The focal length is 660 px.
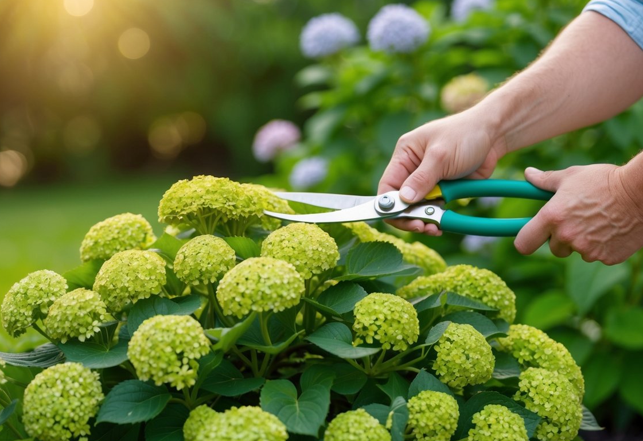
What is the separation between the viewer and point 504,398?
126 cm

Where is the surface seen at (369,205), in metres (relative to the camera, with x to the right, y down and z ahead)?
(0.12, -0.04, 1.59)

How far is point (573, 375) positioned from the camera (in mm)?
1398

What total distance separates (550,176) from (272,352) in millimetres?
830

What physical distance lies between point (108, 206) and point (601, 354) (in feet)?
25.8

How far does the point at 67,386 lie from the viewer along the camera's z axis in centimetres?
111

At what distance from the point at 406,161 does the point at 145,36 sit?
11.4 metres

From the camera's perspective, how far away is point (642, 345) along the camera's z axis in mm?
2398

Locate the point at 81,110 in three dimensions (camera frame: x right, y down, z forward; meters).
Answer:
(-4.68, -2.14, 12.86)

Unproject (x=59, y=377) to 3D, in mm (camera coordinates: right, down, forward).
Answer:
(-441, 264, 1114)

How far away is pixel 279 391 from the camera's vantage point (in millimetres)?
1162

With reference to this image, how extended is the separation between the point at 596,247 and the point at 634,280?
1276 mm

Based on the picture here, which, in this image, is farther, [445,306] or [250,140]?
[250,140]

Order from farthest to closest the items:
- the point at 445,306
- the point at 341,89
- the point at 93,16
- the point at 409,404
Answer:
the point at 93,16, the point at 341,89, the point at 445,306, the point at 409,404

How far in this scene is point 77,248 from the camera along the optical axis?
596 cm

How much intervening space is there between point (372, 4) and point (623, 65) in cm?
956

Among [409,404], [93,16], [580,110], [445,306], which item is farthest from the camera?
[93,16]

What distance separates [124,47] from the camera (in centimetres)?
1214

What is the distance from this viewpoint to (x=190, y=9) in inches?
452

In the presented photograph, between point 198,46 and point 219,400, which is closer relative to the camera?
point 219,400

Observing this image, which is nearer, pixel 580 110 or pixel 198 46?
pixel 580 110

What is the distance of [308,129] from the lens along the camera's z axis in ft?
12.2

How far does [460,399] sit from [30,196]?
1137 cm
